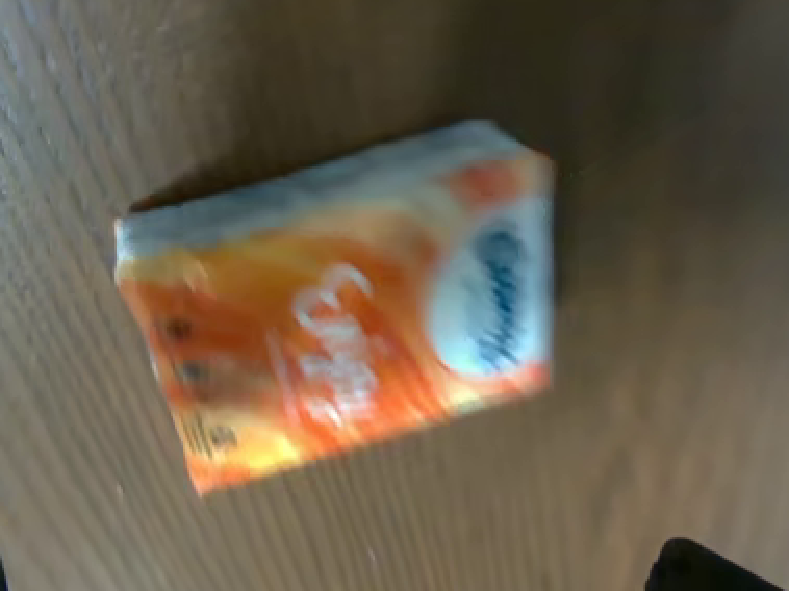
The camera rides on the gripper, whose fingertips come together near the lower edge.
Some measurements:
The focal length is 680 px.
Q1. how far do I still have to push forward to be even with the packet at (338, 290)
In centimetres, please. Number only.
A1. 3

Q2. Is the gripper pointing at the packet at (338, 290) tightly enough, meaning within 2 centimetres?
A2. Nope

